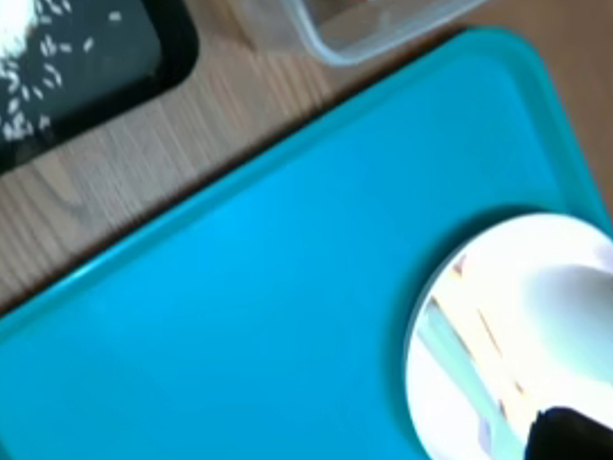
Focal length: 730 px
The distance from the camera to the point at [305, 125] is 441 mm.
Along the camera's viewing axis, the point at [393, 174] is 467 mm out.
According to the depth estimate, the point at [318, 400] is 470 mm from the camera.
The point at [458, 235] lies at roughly 494 mm from the camera.
